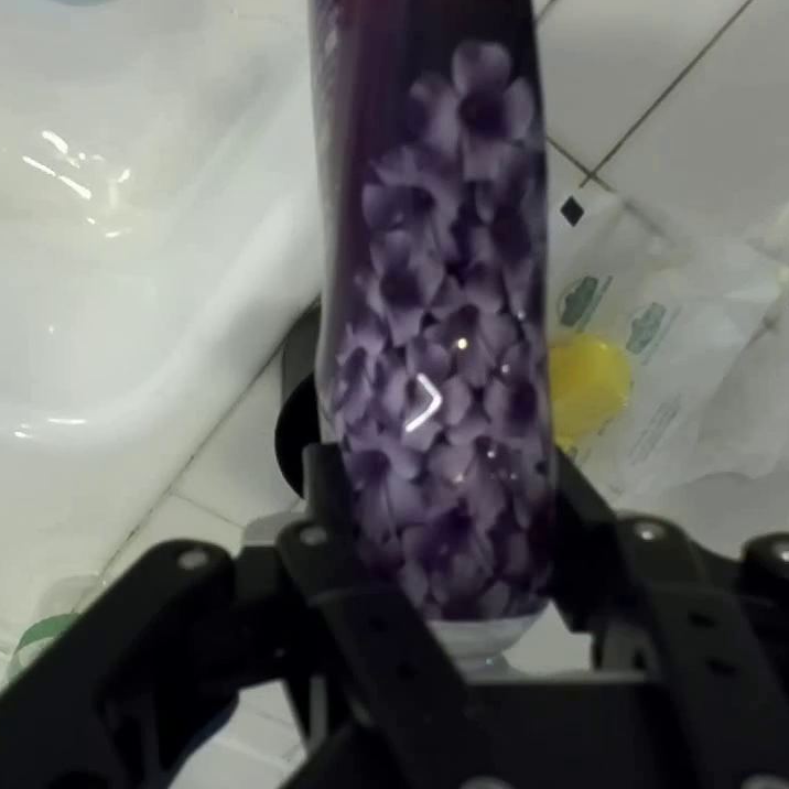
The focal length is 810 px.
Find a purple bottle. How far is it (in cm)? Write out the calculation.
Pixel: (431, 137)
Opposite edges: (323, 312), (544, 306)
Size in pixels = √((544 - 323)² + (312 - 306)²) = 221 px
Physical size ≈ 4.0 cm
Distance from the camera = focal length · physical size / size in pixels = 810 · 4.0 / 221 = 14.7 cm
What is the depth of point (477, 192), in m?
0.141
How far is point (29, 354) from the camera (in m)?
0.372
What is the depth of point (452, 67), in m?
0.139
